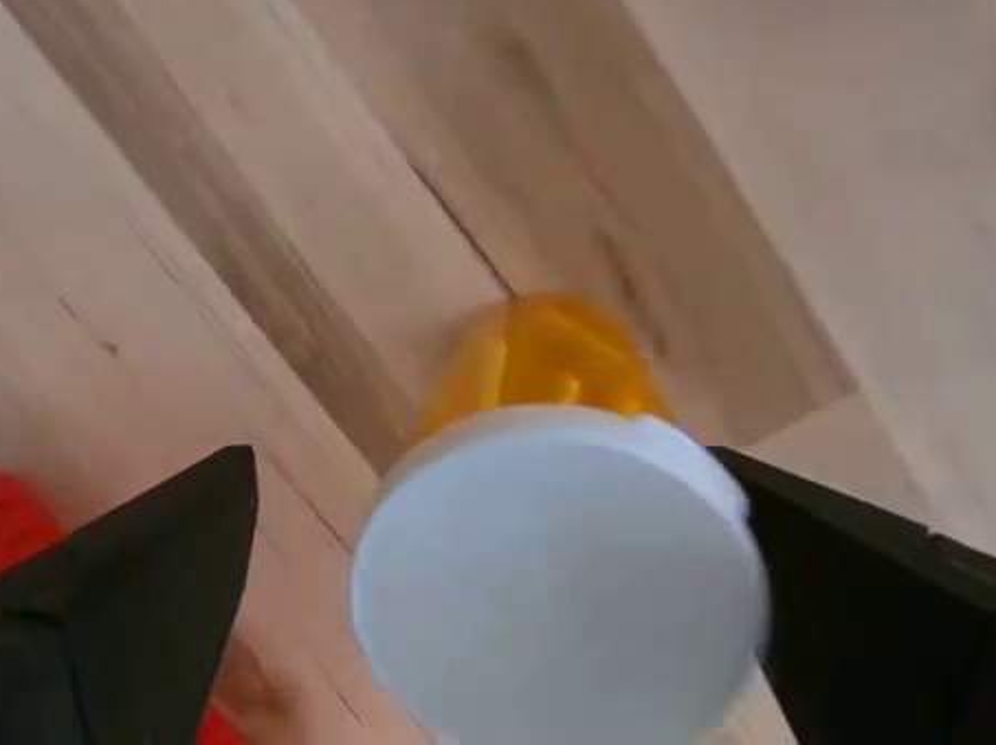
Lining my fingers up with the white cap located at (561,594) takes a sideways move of 5 millimeters to the right.
